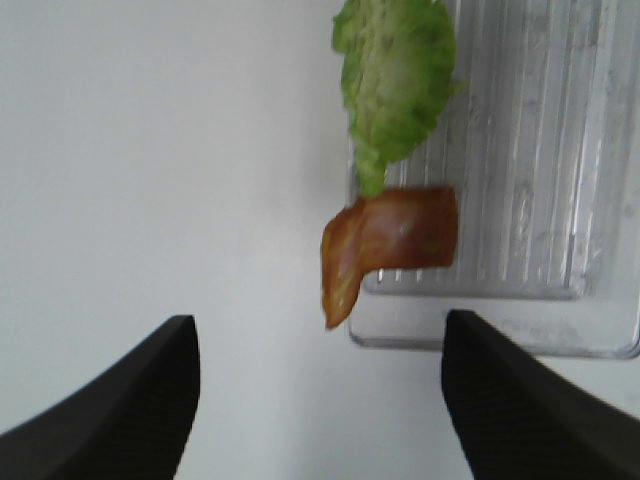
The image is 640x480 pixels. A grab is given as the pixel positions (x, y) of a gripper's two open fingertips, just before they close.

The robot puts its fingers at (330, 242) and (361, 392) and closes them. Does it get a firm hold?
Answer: No

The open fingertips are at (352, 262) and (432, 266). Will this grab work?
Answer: No

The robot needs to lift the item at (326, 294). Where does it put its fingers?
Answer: [[300, 255], [378, 256]]

